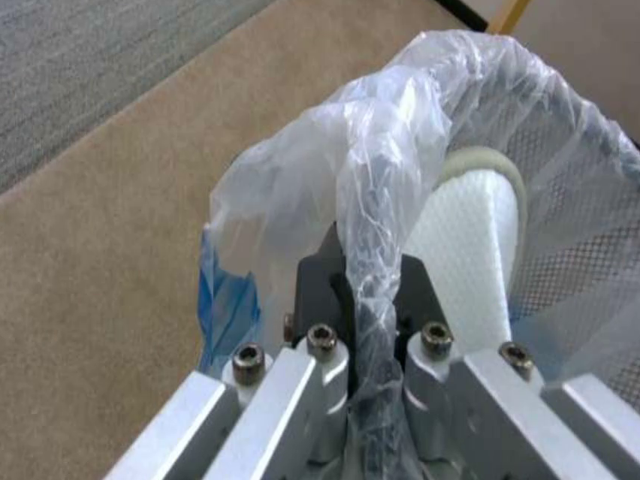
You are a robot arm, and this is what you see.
<question>I need to know: is point (409, 285) nearer the camera than the white slipper located at (472, 245) is?</question>
<answer>Yes</answer>
<question>I need to know: is point (613, 35) nearer the camera than point (191, 15) is?</question>
<answer>No</answer>
<question>I need to know: is point (28, 23) nearer the camera than point (243, 461) is?</question>
<answer>No</answer>
<question>I need to know: is point (95, 55) nearer the camera than point (439, 197) is?</question>
<answer>No</answer>
